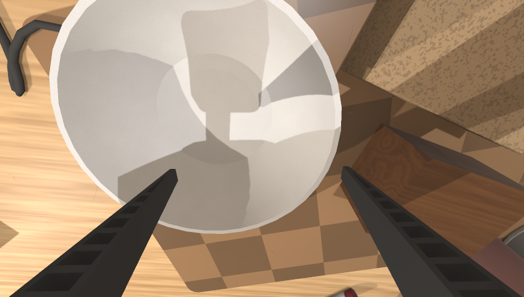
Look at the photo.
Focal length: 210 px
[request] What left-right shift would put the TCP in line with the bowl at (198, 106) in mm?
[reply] left by 38 mm
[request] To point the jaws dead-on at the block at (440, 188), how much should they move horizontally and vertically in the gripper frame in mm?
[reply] right by 96 mm / down by 6 mm
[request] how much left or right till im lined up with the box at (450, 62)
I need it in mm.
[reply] right by 84 mm
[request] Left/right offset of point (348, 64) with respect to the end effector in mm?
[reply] right by 50 mm
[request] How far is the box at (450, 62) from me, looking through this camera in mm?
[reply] 92 mm
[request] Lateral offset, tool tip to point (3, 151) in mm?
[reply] left by 182 mm
